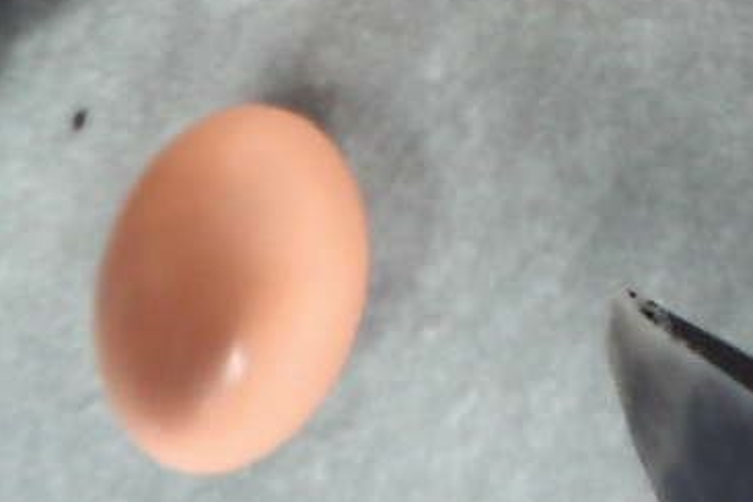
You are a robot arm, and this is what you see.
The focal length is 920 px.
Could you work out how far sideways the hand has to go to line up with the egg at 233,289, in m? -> It comes to 0.011 meters left.
